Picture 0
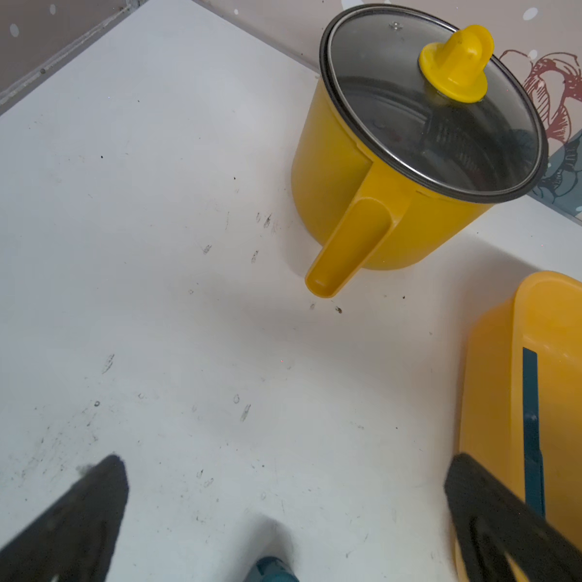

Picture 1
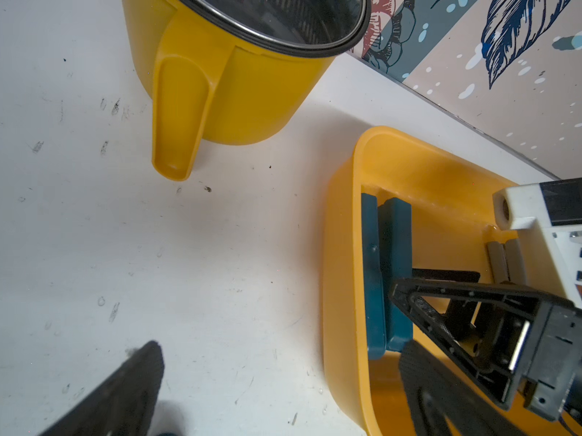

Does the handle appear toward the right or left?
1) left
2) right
1
